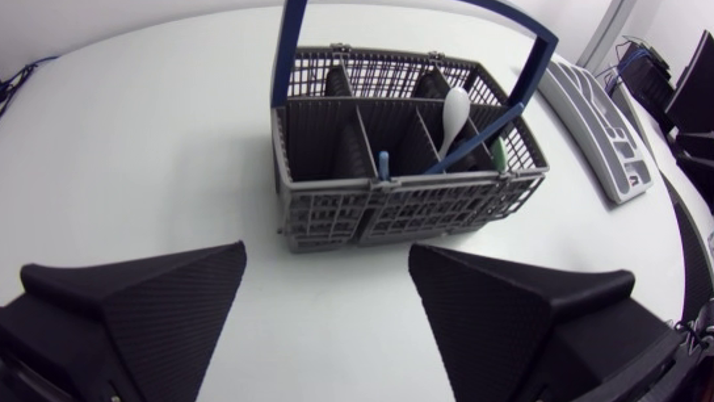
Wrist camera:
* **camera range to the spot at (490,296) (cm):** 6.9
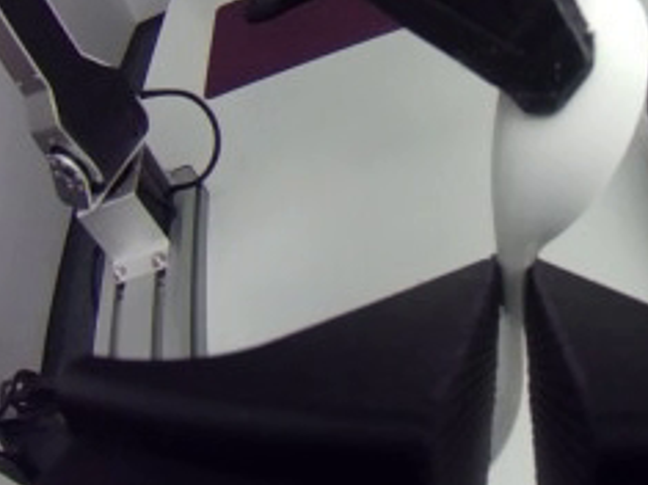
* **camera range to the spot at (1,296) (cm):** 175.5
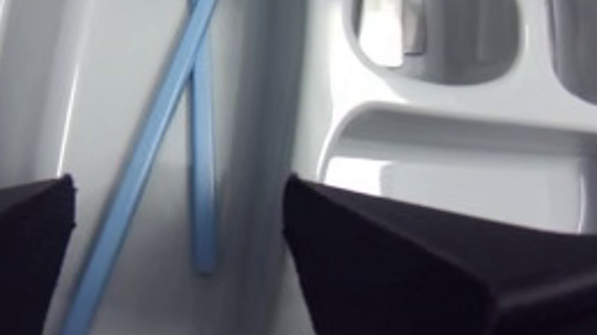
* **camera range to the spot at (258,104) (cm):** 16.0
